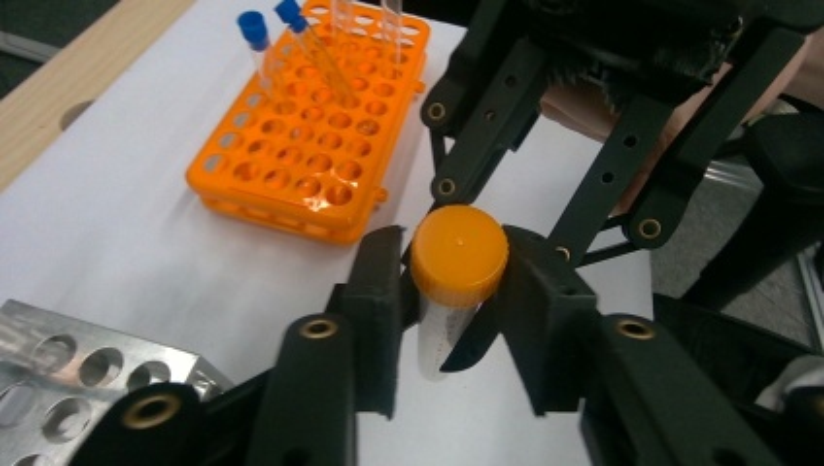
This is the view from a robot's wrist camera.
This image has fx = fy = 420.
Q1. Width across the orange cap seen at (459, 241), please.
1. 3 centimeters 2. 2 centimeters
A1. 2

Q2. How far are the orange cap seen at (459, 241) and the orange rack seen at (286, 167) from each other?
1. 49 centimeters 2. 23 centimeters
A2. 2

